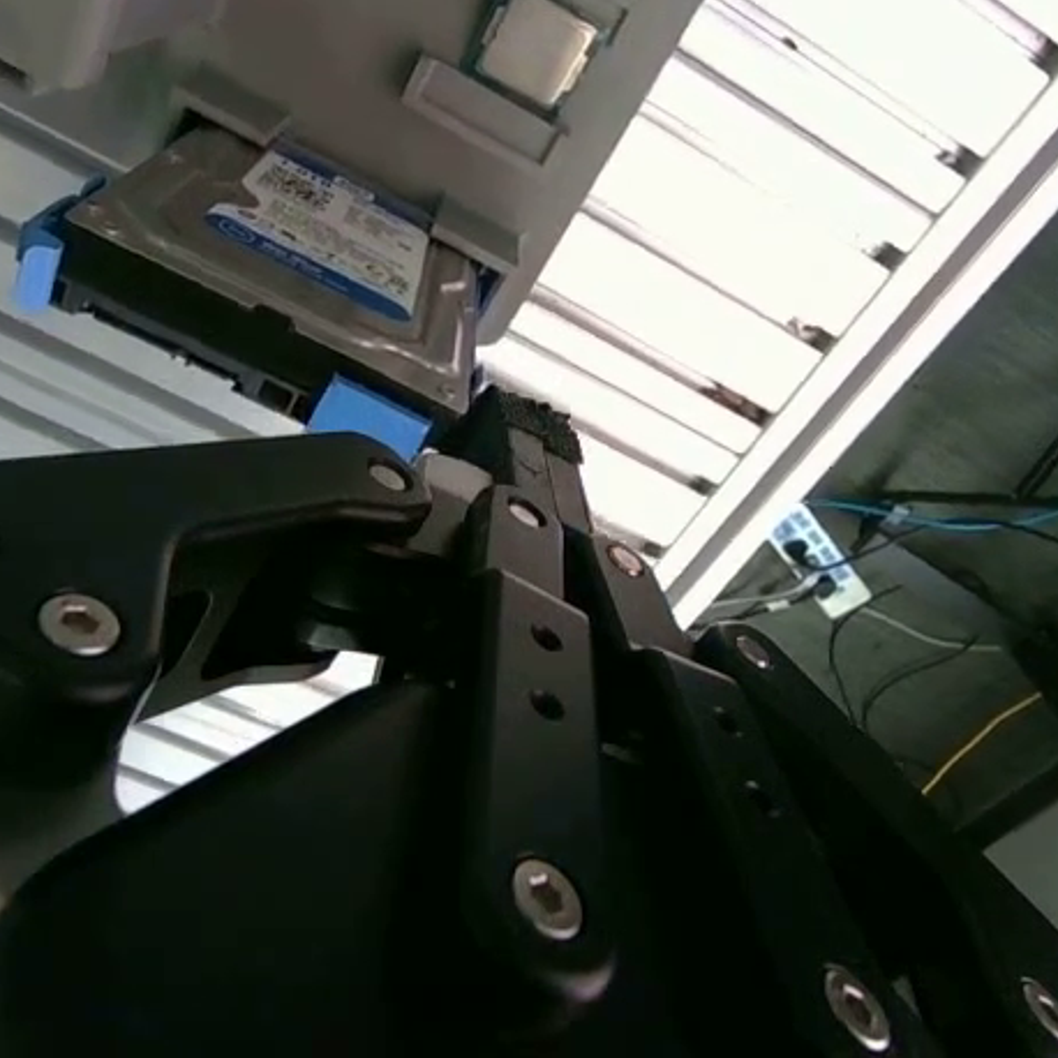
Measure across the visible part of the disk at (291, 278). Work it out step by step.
Real size ≈ 10.1 cm
Edges: (104, 188), (472, 366)
Size in pixels = √((472 - 104)² + (366 - 188)²) = 409 px
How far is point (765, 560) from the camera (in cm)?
143.4
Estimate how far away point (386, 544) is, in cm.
11.0
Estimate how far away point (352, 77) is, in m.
0.318
